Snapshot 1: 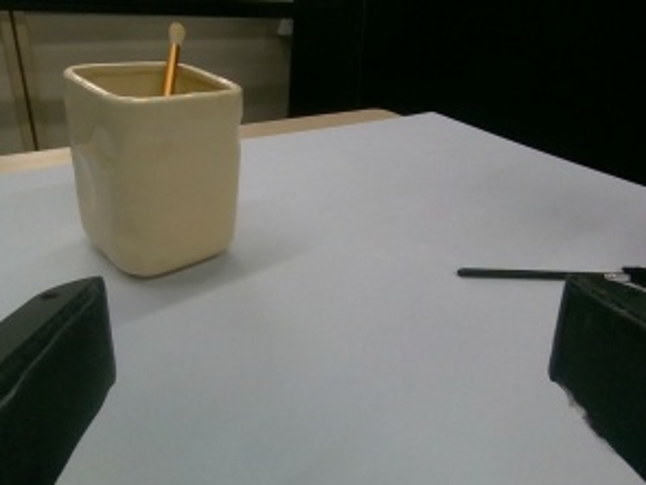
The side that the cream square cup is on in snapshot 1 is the left.
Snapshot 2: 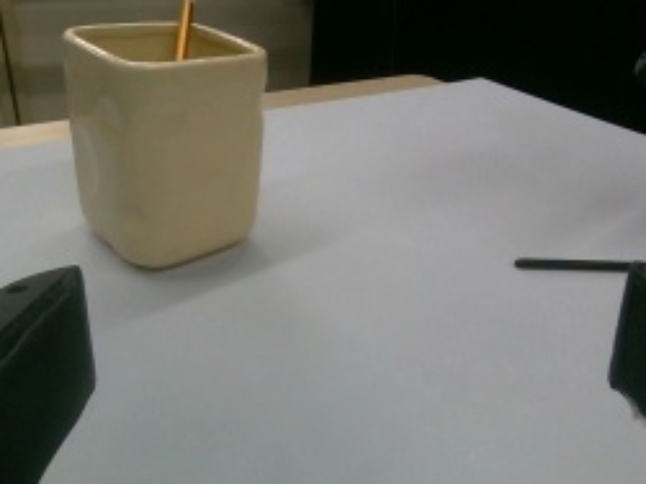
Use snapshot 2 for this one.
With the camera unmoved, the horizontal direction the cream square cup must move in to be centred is right.
